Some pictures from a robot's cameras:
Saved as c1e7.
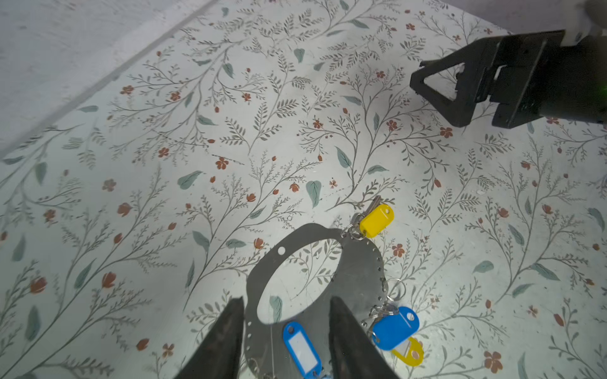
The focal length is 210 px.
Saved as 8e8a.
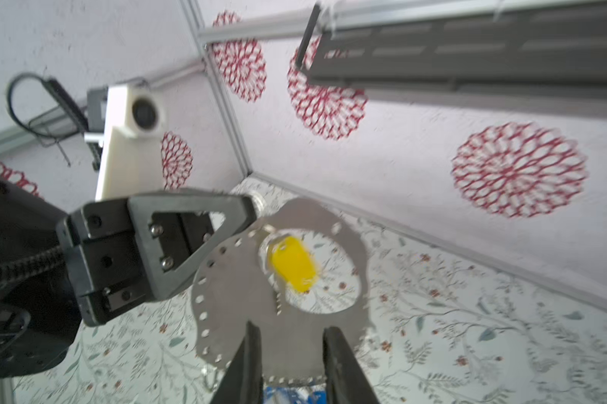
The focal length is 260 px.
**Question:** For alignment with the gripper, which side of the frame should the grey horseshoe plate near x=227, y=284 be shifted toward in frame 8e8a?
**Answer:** right

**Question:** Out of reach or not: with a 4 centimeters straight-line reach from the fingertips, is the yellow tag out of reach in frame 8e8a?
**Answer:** yep

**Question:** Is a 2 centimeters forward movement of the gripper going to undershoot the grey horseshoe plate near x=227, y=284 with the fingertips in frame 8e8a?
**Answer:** yep

